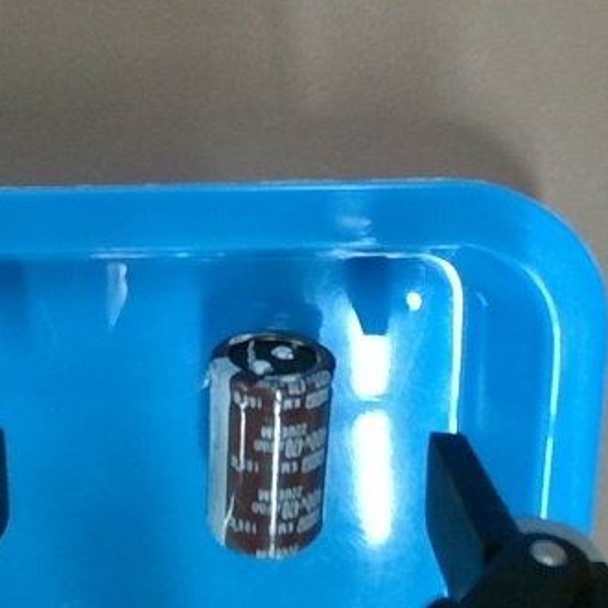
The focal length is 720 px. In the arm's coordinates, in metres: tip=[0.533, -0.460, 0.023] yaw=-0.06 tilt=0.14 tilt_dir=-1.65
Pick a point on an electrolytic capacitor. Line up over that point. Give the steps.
Electrolytic capacitor: pixel (266, 441)
Spot straight below the gripper: (217, 470)
Gap right in the image ≈ 0.011 m
Gap up in the image ≈ 0.009 m
Image right, in the arm's axes = (cos(yaw), sin(yaw)) = (cos(-0.06), sin(-0.06)) = (0.998, -0.060)
Image up, in the arm's axes = (-sin(yaw), cos(yaw)) = (0.060, 0.998)
Move = gap right × image right + gap up × image up = 0.011 × (0.998, -0.060) + 0.009 × (0.060, 0.998) = (0.012, 0.008) m
Target = tip + move = (0.533, -0.460) + (0.012, 0.008) = (0.545, -0.452) m
Distance to move = √(0.012² + 0.008²) = 0.014 m
Lined up before the move (within 0.02 m)? 0.014 < 0.02, so yes
